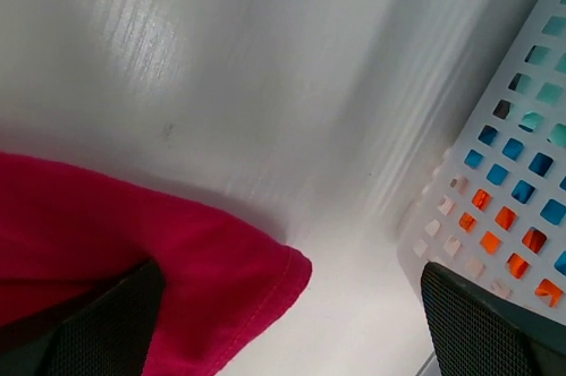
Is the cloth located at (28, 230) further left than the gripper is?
yes
